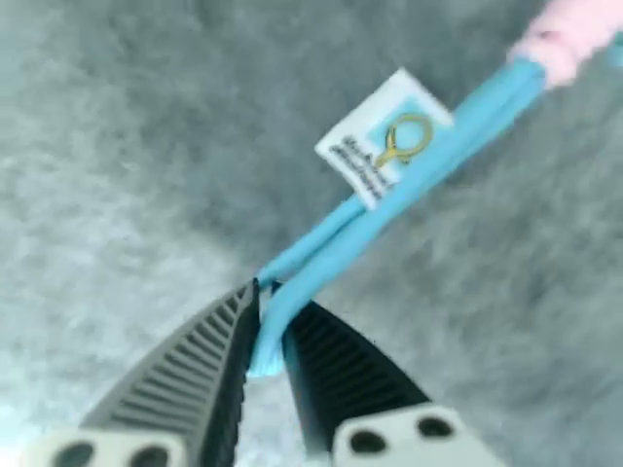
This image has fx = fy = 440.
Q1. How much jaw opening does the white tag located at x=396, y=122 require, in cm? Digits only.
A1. 1.9

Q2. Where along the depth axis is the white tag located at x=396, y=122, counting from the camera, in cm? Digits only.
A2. 11.0

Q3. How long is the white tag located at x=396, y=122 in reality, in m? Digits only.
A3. 0.029

